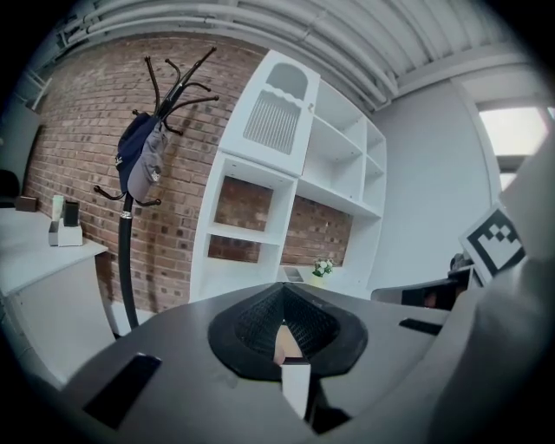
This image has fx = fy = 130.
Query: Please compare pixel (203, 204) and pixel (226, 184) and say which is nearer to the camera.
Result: pixel (203, 204)
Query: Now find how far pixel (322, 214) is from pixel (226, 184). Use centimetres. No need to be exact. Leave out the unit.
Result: 66
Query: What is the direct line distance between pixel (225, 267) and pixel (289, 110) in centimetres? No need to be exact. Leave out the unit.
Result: 76
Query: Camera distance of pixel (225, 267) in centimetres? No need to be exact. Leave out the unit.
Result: 60
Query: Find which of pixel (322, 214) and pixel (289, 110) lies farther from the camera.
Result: pixel (322, 214)
